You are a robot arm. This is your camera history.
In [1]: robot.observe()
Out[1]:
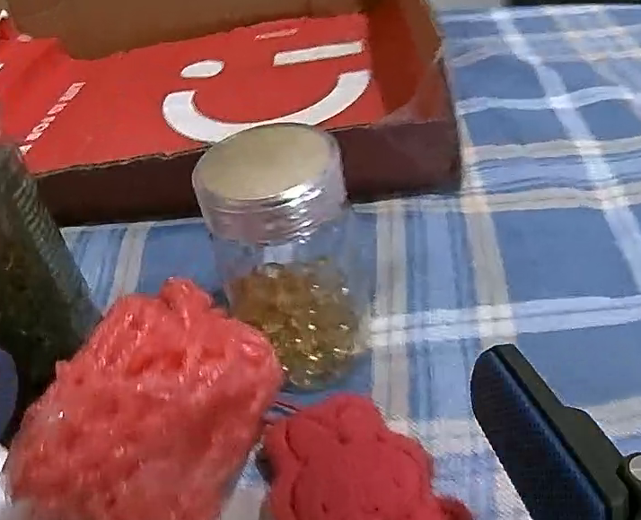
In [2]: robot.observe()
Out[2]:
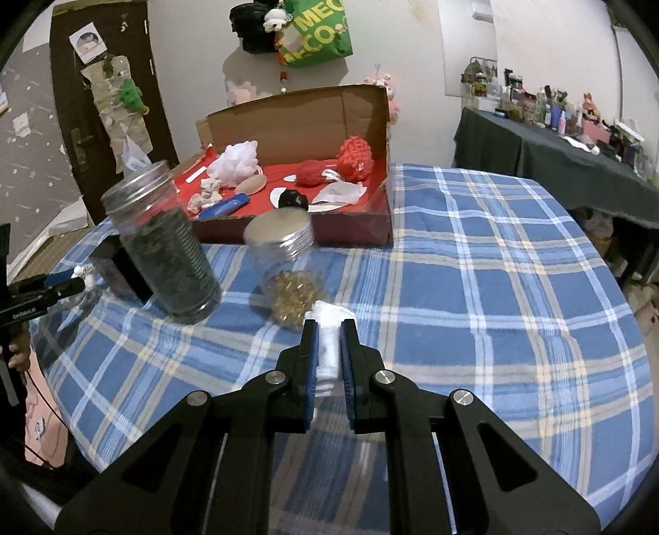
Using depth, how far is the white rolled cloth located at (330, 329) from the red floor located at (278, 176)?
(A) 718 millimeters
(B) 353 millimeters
B

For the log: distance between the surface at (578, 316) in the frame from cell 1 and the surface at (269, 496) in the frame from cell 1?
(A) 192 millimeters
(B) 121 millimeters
B

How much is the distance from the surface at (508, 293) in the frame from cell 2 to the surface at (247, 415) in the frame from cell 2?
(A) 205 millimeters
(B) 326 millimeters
A

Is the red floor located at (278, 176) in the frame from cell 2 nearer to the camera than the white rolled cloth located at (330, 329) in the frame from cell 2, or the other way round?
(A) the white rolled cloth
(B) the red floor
A

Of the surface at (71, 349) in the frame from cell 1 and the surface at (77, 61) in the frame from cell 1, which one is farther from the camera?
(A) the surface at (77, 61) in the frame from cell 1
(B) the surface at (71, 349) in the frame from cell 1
A

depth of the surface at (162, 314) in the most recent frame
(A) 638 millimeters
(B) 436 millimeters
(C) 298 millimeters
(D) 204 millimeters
D

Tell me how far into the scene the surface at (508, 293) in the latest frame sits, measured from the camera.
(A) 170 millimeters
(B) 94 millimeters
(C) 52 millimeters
A

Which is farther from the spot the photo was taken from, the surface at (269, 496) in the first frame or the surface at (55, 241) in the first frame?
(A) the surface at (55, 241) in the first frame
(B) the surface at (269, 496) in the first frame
A

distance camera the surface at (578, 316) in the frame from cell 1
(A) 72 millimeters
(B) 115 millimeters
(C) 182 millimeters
C

